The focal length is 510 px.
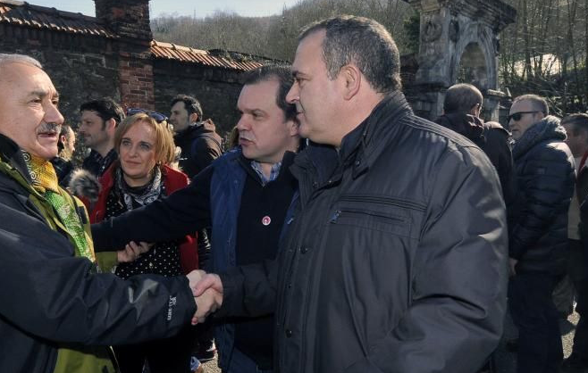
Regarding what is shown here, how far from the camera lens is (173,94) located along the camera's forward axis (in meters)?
8.85

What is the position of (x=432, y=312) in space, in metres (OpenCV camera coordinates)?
(0.33, 0.30, 1.22)

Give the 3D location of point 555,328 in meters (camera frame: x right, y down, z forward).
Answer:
(1.93, 1.06, 3.81)

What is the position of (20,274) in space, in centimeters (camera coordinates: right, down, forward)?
(-78, 25, 142)

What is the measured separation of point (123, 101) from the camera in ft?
26.1

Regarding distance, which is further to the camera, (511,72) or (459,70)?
(511,72)

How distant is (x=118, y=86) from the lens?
25.9 ft

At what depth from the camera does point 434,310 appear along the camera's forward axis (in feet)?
4.02

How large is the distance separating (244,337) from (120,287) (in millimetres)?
865

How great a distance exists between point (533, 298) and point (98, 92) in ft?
21.3

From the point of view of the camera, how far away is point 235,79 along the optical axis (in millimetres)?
9845

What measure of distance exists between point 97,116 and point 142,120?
4.51ft

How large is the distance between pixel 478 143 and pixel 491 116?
29.9ft

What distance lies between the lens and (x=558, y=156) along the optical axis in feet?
12.3

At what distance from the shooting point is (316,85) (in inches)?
64.9

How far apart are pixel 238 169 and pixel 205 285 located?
786mm

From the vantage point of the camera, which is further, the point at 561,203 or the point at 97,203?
the point at 561,203

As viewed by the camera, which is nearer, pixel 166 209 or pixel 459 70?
pixel 166 209

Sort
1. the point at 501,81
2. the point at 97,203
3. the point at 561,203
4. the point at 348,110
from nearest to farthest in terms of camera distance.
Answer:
the point at 348,110
the point at 97,203
the point at 561,203
the point at 501,81

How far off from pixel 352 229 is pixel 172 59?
26.0 feet

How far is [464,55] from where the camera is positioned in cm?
1271

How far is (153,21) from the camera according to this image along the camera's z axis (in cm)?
4007

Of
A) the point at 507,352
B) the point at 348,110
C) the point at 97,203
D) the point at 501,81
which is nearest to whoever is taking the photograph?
the point at 348,110
